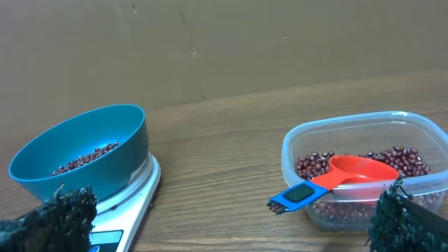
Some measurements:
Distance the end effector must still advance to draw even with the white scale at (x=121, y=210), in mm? Approximately 187 millimetres.
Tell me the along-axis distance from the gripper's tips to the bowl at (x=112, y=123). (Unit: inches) Roughly 12.5 inches.
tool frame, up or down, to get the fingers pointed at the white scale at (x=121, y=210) Move down.
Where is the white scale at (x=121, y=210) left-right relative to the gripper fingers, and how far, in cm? Just about 14.1 centimetres to the left.
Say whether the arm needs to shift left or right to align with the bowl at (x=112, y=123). Should be left.
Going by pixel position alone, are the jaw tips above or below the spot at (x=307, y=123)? The jaw tips appear below the spot at (x=307, y=123) in the shot.
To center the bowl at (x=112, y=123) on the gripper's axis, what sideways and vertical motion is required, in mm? Shift 197 millimetres to the left and 150 millimetres down.
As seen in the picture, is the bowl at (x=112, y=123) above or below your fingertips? The bowl at (x=112, y=123) appears above the fingertips in the picture.
